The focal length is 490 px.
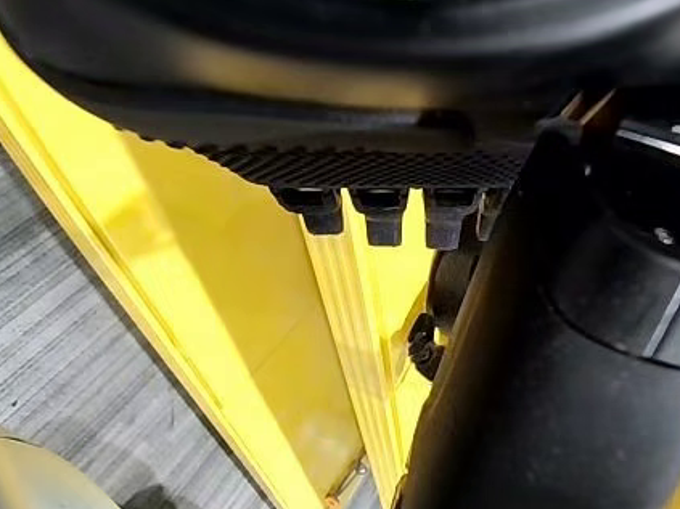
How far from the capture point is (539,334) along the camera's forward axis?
65 millimetres

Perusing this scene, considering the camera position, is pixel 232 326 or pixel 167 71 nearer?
pixel 167 71

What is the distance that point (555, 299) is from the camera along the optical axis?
65mm

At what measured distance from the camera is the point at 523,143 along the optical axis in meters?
0.07

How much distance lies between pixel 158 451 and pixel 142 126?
1.19 metres

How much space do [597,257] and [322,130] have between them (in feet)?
0.13

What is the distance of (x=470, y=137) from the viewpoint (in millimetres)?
66

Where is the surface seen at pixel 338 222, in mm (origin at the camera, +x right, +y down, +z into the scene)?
(0, -10, 164)

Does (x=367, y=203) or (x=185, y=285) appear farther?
(x=185, y=285)

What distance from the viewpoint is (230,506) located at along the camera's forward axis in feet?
4.63

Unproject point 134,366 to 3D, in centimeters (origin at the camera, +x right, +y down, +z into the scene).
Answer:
(-37.5, 21.2, 99.0)

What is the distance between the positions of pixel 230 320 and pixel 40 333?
0.881ft

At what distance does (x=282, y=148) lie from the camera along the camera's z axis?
0.248 feet

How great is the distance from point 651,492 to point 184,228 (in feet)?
2.37

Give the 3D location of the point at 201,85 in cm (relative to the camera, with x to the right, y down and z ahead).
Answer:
(-1.5, -1.9, 6.1)

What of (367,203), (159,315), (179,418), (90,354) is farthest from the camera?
(179,418)

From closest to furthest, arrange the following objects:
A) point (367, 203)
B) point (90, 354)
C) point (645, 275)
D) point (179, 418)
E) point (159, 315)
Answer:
point (645, 275), point (367, 203), point (159, 315), point (90, 354), point (179, 418)

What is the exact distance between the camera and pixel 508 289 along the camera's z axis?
7.0cm

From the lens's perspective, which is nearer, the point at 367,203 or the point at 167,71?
the point at 167,71

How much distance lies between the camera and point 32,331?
82.6cm

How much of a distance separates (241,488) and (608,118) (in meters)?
1.55

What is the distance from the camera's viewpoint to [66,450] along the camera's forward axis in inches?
36.68
